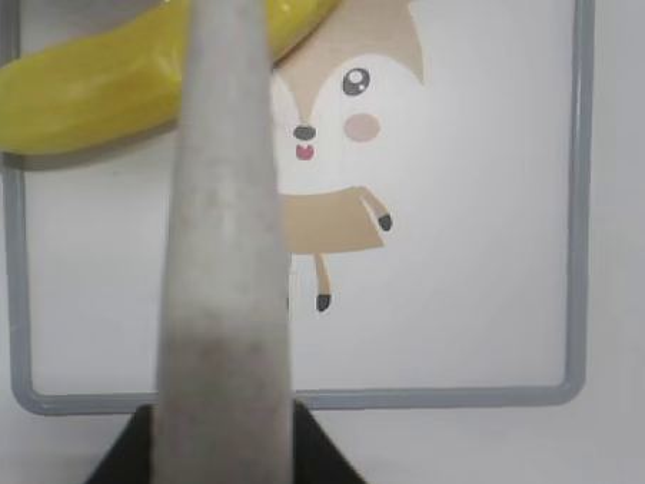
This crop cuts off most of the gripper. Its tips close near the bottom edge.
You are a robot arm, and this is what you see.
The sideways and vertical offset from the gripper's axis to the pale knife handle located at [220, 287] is 0.0 centimetres left and 3.9 centimetres up.
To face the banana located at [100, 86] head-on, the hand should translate 3.8 centimetres left and 4.6 centimetres up.
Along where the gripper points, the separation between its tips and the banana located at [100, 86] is 14.5 centimetres.
